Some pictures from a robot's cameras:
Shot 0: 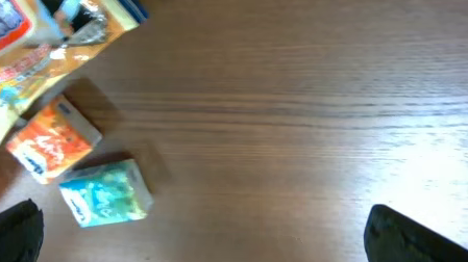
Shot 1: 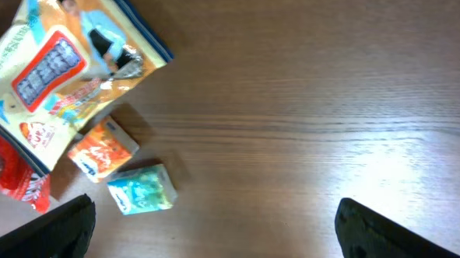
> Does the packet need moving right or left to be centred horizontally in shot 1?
Right
